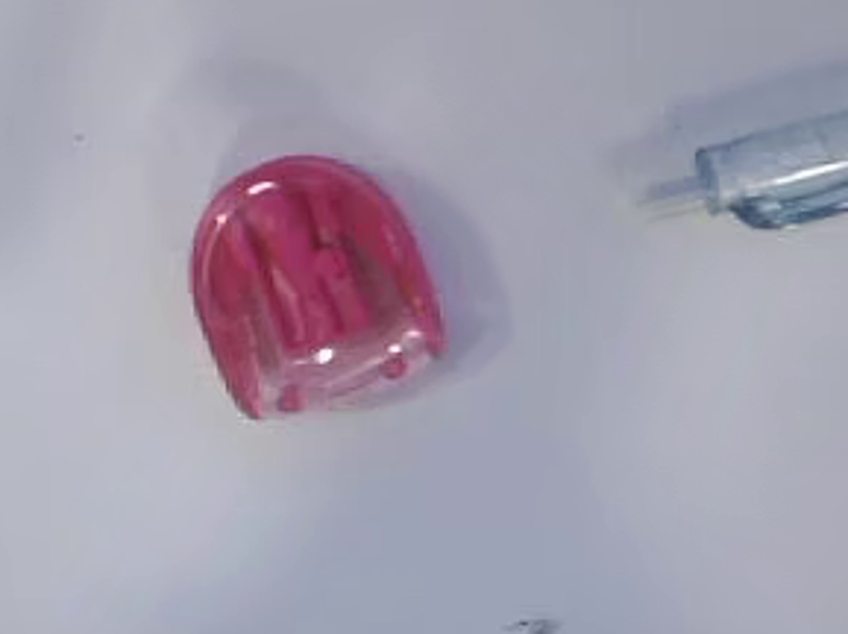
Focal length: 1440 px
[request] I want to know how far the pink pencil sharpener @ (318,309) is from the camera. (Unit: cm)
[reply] Roughly 22.9cm.
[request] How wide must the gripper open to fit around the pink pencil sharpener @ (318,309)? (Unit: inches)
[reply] Roughly 1.4in.
